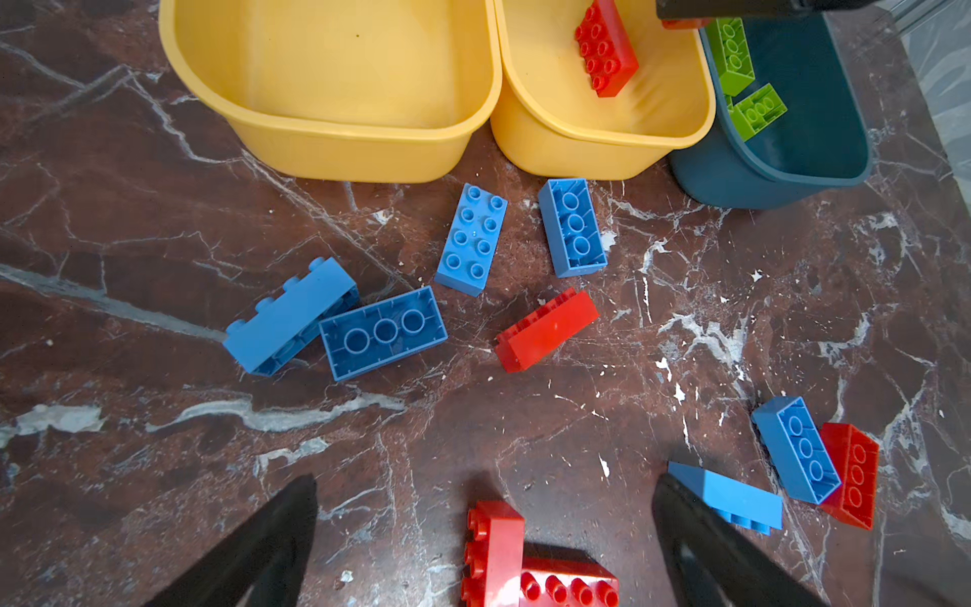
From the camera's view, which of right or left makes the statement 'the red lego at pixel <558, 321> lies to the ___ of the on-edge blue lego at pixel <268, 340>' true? right
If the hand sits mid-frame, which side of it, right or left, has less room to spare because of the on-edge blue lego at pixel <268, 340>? left
